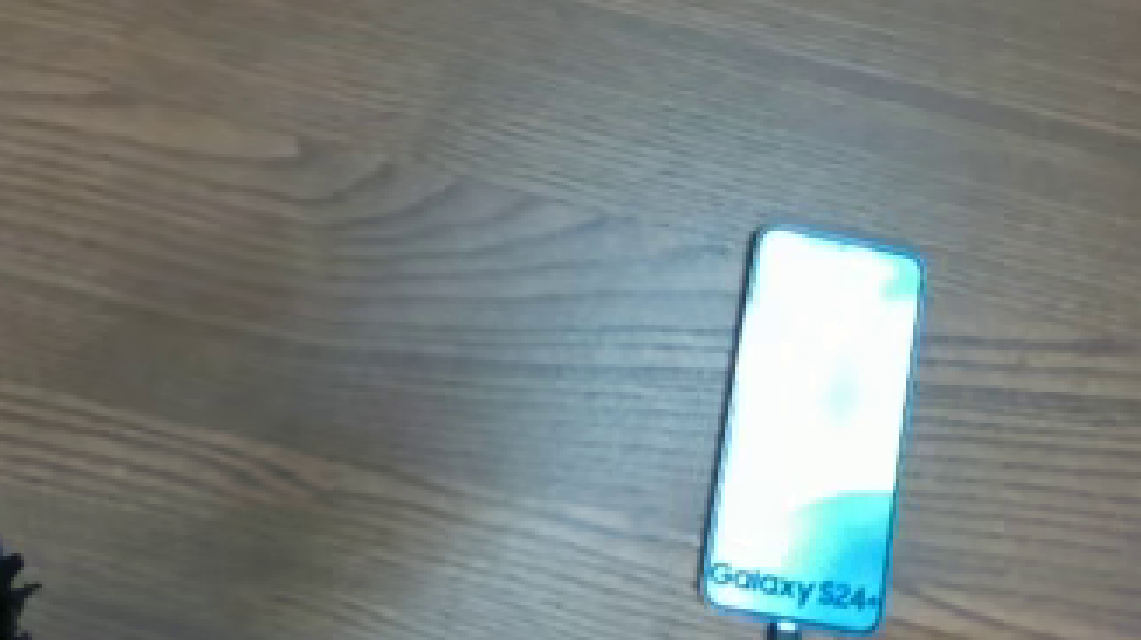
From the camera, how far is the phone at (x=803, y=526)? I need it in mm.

Estimated at 465 mm.

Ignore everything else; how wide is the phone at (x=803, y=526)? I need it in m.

0.073 m, roughly.

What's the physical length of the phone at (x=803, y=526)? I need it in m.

Looks like 0.158 m.

